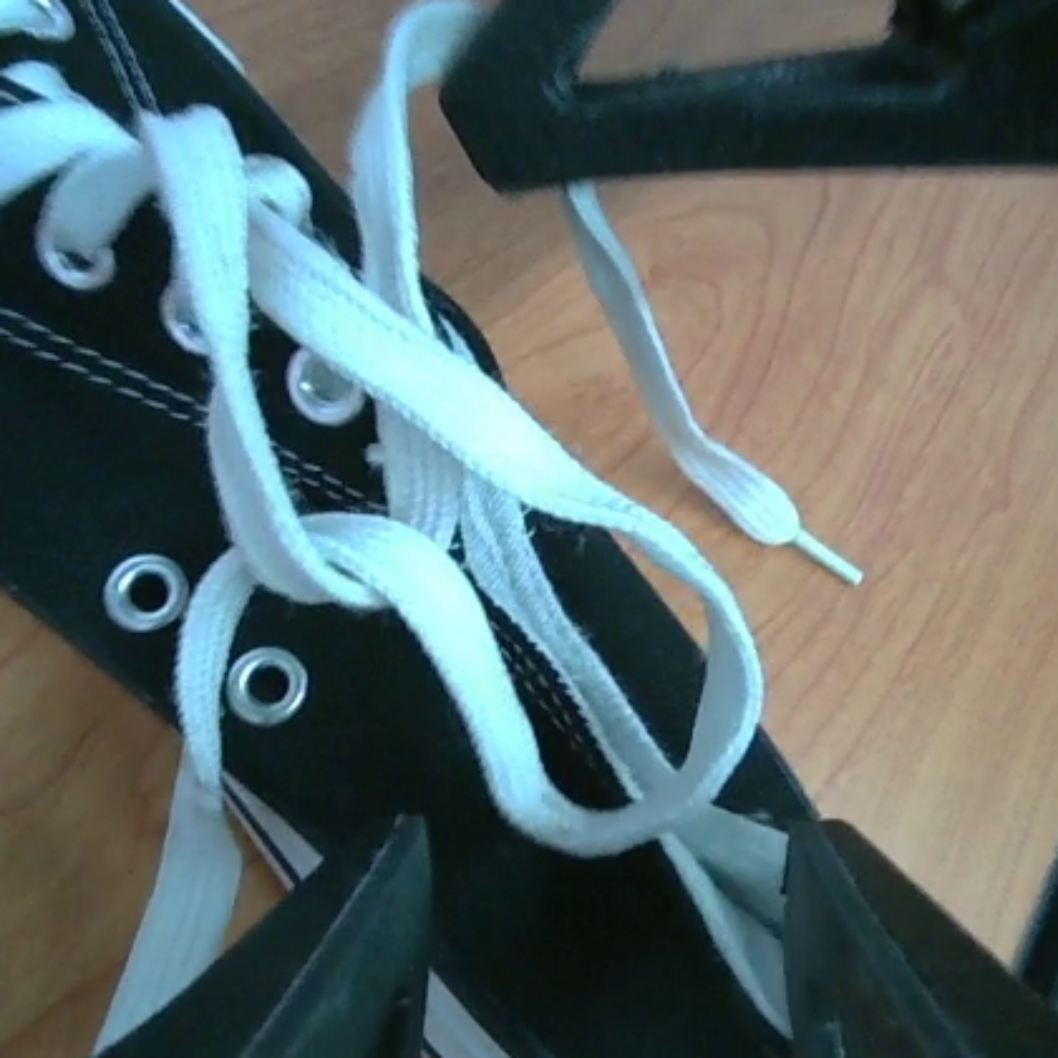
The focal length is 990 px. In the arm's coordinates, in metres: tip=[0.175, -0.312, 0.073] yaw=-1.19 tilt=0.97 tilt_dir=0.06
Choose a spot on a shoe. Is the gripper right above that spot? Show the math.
Shoe: at (162, 376)
Going straight down, the gripper lands at: (515, 905)
Gap right in the picture ≈ -0.050 m
Gap up in the picture ≈ 0.059 m
Picture right, in the arm's axes = (cos(yaw), sin(yaw)) = (cos(-1.19), sin(-1.19)) = (0.372, -0.928)
Picture up, in the arm's axes = (-sin(yaw), cos(yaw)) = (0.928, 0.372)
Move = gap right × picture right + gap up × picture up = -0.050 × (0.372, -0.928) + 0.059 × (0.928, 0.372) = (0.036, 0.068) m
New position = tip + move = (0.175, -0.312) + (0.036, 0.068) = (0.211, -0.244) m
Distance to move = √(0.036² + 0.068²) = 0.077 m
Lined up (within 0.02 m)? 0.077 ≥ 0.02, so no
